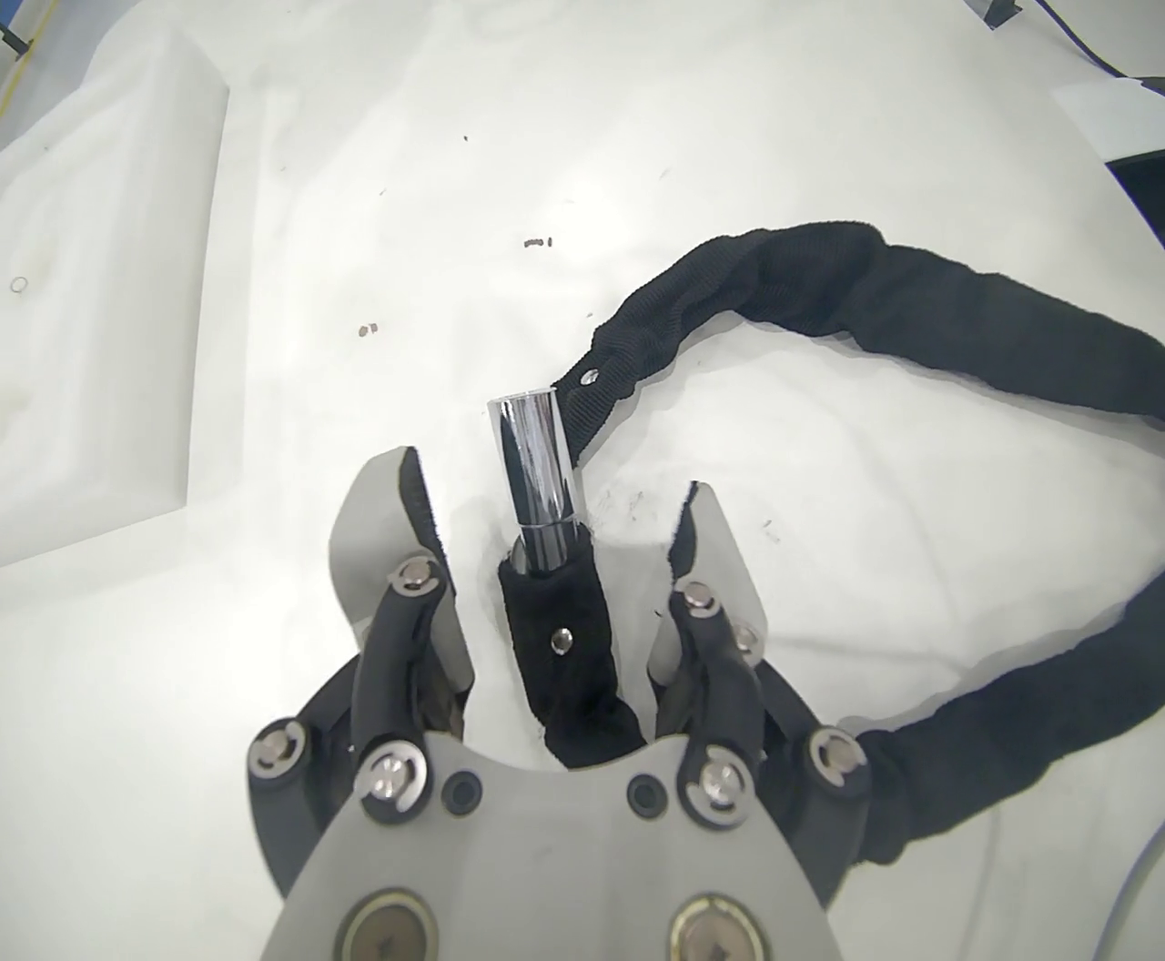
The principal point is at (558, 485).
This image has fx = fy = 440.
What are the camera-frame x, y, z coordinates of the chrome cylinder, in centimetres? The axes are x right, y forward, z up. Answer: [-0.8, 11.4, 1.7]
